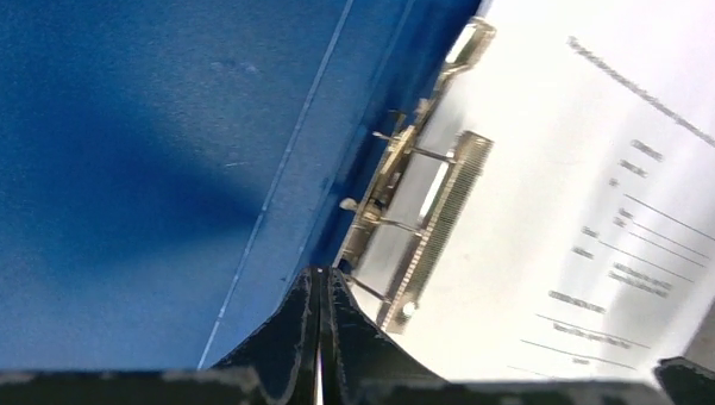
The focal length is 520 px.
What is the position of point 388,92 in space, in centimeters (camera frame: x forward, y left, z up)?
(16.7, -1.0, 3.5)

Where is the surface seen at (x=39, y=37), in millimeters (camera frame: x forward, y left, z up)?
(124, 79, 41)

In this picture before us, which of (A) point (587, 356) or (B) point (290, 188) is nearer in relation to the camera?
(B) point (290, 188)

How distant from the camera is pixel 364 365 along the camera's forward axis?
0.262 feet

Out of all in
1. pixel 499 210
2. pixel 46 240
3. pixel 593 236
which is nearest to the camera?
pixel 46 240

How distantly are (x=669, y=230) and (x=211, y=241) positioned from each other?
0.209 metres

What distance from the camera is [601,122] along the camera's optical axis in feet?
0.666

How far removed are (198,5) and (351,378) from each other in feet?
0.356

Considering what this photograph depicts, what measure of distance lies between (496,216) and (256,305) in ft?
0.308

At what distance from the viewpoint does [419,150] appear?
0.171 metres

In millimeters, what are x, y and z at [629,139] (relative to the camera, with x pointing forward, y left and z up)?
(214, -109, 25)

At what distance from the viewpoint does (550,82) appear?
7.34 inches

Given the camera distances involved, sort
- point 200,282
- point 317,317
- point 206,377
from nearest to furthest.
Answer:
point 206,377 → point 317,317 → point 200,282

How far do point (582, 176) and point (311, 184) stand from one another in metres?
0.111

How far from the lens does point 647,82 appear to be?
208mm

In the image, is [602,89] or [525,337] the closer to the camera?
[602,89]

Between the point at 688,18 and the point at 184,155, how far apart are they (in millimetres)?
195

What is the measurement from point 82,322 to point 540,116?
168 millimetres

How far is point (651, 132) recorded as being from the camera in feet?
0.718

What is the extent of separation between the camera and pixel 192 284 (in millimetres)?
162

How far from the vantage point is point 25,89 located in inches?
4.99

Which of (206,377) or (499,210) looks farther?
(499,210)

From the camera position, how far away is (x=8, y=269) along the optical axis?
13.9 cm
